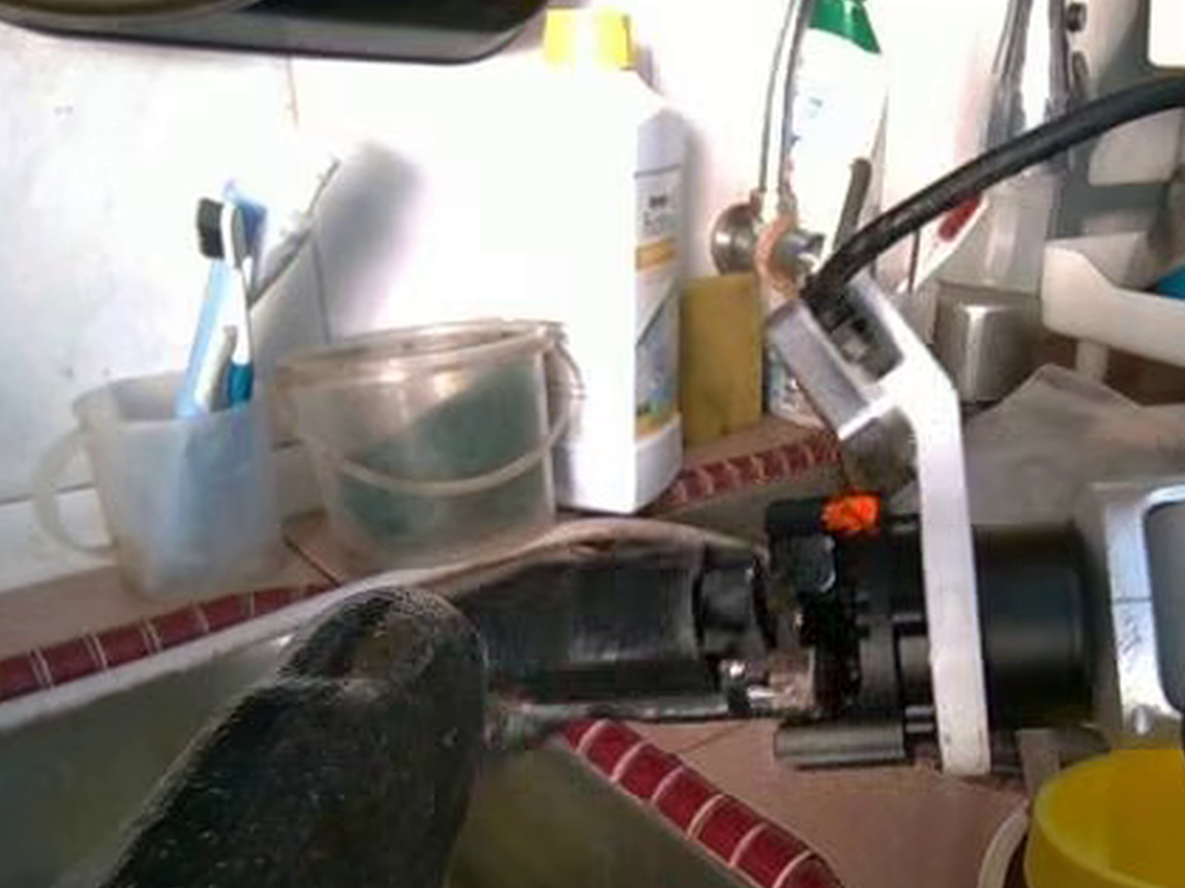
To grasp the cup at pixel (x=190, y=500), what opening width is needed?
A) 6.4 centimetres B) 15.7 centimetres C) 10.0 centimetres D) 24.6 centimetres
C)
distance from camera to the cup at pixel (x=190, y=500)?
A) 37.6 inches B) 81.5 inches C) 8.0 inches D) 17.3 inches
D)
